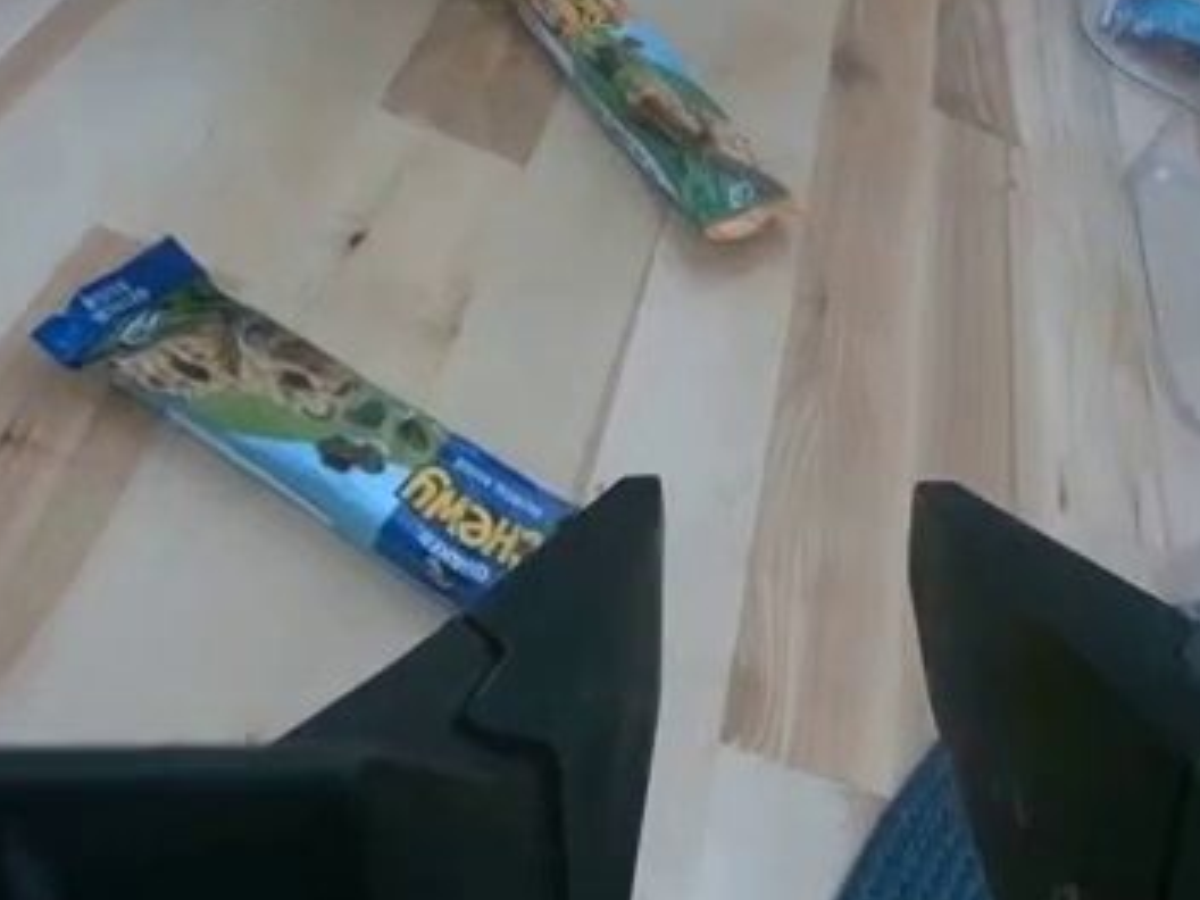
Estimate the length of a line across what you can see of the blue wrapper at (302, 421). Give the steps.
Actual size ≈ 3.0 cm
Edge pixels: (265, 478), (343, 361)
Size in pixels = √((343 − 265)² + (478 − 361)²) = 141 px
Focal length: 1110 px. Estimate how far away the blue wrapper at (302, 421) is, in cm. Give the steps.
Distance from the camera = focal length × actual size ÷ size in pixels = 1110 × 3.0 ÷ 141 = 23.6 cm
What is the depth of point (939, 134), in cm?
41.8
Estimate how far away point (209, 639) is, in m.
0.221
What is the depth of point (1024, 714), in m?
0.078
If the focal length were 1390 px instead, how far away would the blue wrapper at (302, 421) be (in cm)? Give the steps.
Distance from the camera = focal length × actual size ÷ size in pixels = 1390 × 3.0 ÷ 141 = 29.6 cm
